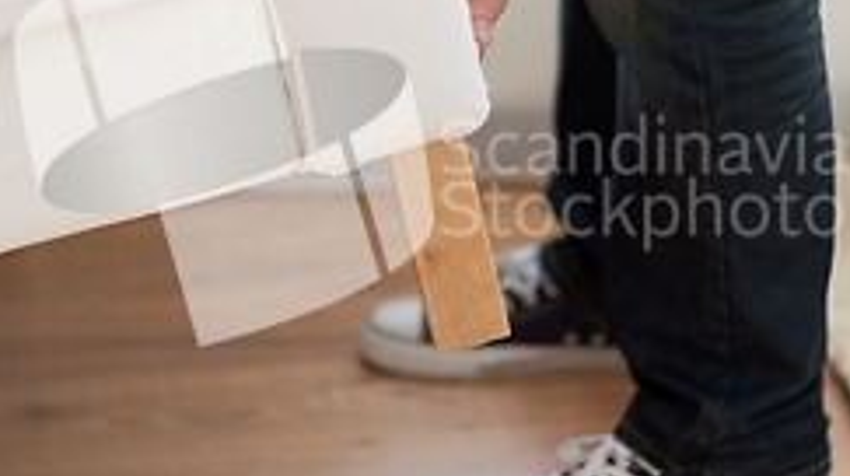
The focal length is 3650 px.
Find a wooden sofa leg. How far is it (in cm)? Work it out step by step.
Pixel: (452, 246)
Edge pixels: (431, 145), (473, 344)
Size in pixels = sqrt((473 - 431)^2 + (344 - 145)^2) = 203 px
Real size ≈ 14.2 cm
Distance = focal length * real size / size in pixels = 3650 * 14.2 / 203 = 255.3 cm
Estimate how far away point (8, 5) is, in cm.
237.9
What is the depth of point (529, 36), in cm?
341.5
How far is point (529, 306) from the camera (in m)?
3.07
